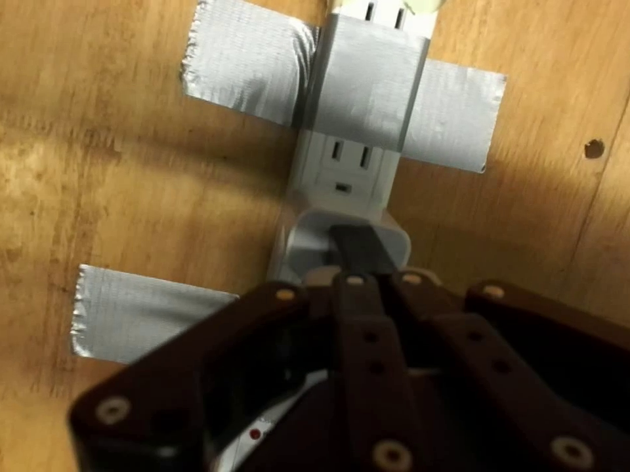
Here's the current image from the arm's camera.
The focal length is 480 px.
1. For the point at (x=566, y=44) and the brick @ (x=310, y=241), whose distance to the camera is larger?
point at (x=566, y=44)
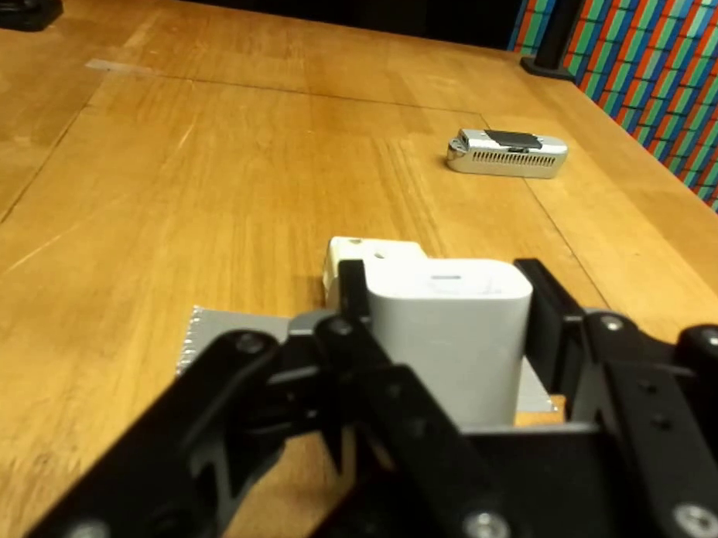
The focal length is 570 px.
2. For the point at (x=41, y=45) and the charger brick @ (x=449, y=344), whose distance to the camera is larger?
point at (x=41, y=45)
